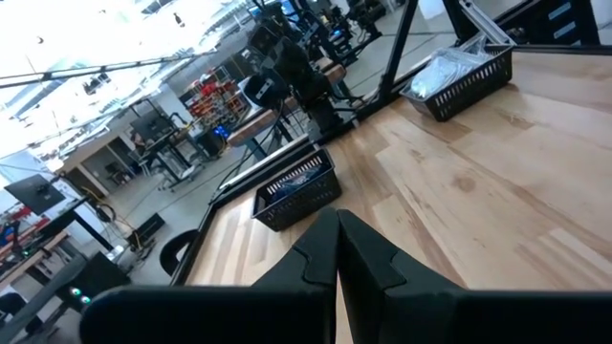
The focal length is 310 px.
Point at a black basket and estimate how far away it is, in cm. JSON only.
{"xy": [279, 214], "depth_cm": 49.3}
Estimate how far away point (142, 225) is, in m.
4.708
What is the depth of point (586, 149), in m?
0.296
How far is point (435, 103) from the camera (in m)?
0.484
